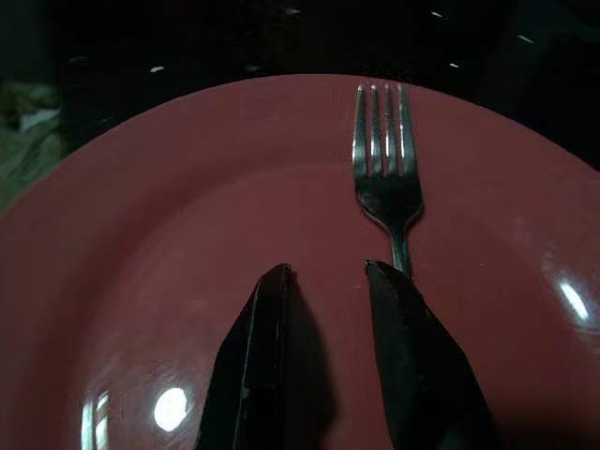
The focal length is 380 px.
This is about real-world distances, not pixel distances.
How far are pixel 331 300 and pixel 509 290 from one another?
5.2 cm

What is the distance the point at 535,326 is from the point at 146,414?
0.10 meters

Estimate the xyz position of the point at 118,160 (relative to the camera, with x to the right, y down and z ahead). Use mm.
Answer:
(-56, -18, 114)

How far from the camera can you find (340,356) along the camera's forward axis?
3.80 inches

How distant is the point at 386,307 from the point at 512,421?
0.04 meters

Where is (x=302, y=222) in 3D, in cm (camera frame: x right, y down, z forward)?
(0.0, 0.1, 11.8)

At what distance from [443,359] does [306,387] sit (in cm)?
3.8

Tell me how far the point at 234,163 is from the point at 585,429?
120 mm

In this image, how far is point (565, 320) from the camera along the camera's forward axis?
103 mm

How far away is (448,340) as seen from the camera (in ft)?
0.24

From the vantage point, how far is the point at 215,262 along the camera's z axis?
0.360ft

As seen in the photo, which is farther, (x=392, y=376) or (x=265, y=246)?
(x=265, y=246)

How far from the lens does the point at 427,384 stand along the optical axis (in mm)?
65

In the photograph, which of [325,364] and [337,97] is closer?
[325,364]

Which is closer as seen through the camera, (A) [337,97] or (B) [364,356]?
(B) [364,356]

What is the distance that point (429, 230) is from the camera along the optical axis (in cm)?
11.8

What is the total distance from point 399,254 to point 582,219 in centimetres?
5.5

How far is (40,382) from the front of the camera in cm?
8.6

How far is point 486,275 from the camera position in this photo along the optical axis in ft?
0.36

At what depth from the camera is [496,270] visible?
0.11m

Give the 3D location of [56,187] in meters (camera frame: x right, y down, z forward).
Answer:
(-0.070, -0.009, 0.106)
